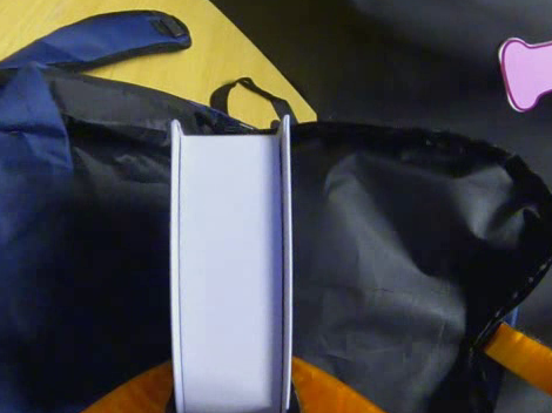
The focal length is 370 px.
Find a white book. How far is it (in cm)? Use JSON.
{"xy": [231, 309], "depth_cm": 11.1}
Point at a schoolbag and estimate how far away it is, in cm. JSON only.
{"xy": [32, 273], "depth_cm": 16.6}
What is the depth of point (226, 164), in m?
0.117
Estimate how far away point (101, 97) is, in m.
0.215
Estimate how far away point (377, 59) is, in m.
0.487
